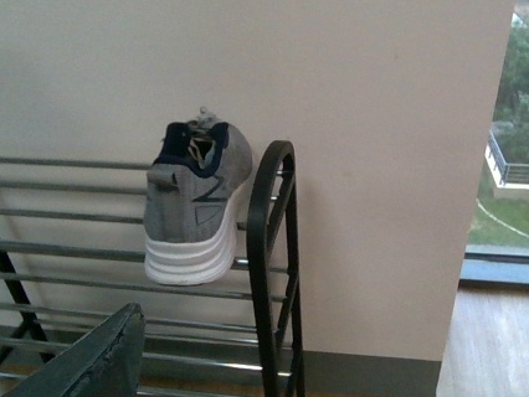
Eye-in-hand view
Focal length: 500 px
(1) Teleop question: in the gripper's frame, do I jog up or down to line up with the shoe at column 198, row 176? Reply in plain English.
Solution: For pointing at the shoe at column 198, row 176, the required vertical shift in the end effector's frame is down.
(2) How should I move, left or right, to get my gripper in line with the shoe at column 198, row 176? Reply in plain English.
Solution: To reach the shoe at column 198, row 176, the hand has to go left.
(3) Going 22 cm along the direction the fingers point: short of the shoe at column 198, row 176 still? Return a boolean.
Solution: True
